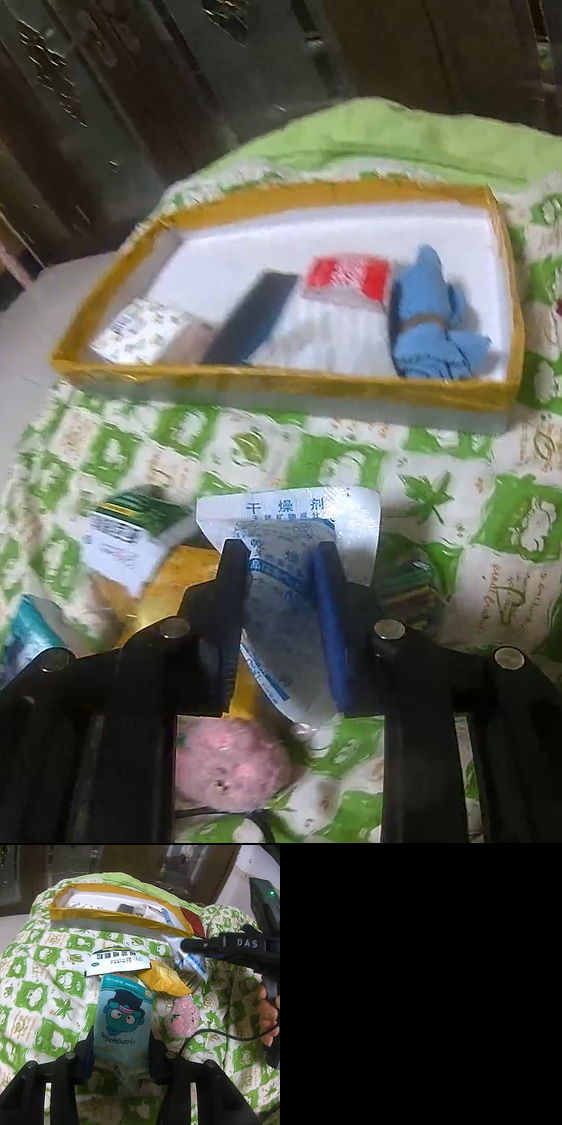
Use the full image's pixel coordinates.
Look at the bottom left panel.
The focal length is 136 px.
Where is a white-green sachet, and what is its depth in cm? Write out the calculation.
Position in the image: (119, 962)
Endpoints: (86, 964), (147, 956)
Apparent size = √((147 − 86)² + (964 − 956)²) = 62 px
Physical size ≈ 8.2 cm
Depth = focal length × physical size / apparent size = 136 × 8.2 / 62 = 18.0 cm
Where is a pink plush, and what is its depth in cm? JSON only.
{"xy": [182, 1019], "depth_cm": 15.2}
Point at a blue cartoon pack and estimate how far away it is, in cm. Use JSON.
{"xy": [124, 1019], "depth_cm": 9.8}
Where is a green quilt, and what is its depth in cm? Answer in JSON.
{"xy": [32, 999], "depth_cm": 13.7}
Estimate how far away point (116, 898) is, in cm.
32.4
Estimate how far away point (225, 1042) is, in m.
0.157
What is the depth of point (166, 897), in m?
0.402
